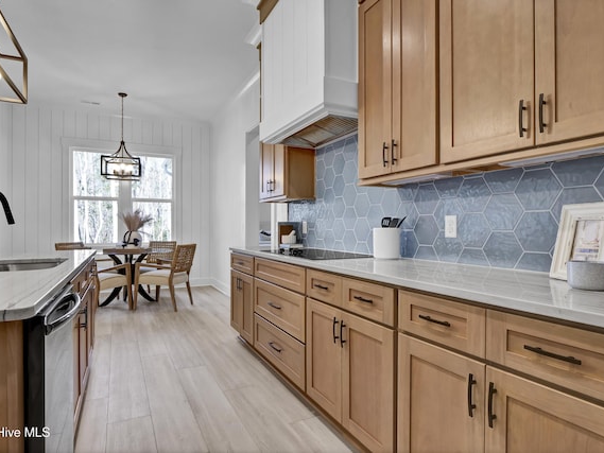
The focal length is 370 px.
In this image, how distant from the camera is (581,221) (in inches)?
54.2

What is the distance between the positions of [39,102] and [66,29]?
2.68 meters

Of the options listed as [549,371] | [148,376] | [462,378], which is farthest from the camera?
[148,376]

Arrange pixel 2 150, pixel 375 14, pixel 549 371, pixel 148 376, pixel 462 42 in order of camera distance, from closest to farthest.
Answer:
pixel 549 371 → pixel 462 42 → pixel 375 14 → pixel 148 376 → pixel 2 150

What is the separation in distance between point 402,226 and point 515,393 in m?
1.34

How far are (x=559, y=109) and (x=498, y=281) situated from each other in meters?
0.63

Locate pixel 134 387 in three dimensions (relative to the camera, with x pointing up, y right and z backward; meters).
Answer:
(-1.11, -1.16, -2.52)

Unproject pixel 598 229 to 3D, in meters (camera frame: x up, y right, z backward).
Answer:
(-0.01, 1.02, -1.30)

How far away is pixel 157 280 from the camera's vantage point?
15.6 feet

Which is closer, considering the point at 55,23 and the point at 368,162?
the point at 368,162

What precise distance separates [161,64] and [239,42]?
1.05 metres

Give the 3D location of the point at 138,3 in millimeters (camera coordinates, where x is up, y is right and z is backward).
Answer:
(1865, -1370, -3057)

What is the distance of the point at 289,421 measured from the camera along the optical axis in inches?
82.2

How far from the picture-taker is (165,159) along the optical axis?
6.46 m

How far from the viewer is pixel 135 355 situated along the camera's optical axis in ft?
10.3

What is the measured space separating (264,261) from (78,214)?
4.50 metres

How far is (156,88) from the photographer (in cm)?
493

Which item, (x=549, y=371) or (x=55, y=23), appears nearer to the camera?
(x=549, y=371)

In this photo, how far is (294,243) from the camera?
3.51m

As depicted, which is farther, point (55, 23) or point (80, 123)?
point (80, 123)

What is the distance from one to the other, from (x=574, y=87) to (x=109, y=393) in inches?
116

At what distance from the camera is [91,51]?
3.86 m

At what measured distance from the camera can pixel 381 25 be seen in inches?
82.4
